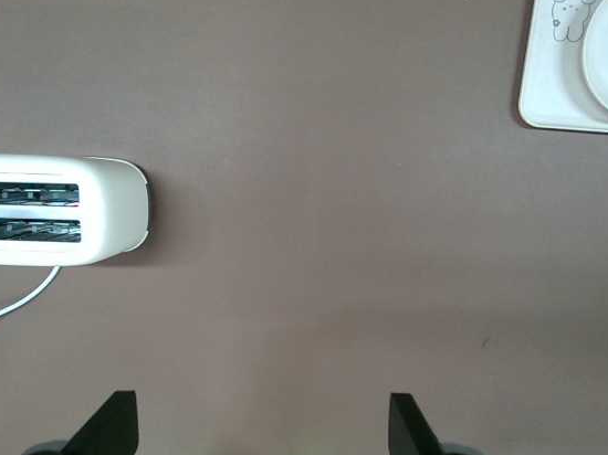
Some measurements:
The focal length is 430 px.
Prompt: Compute the distance along the gripper's forward axis from the finger tips to the toaster at column 39, row 208. A rough figure will do.
Response: 0.34 m

Prompt: Which side would I find the toaster at column 39, row 208 on relative to my fingers, left or right?
Response: left

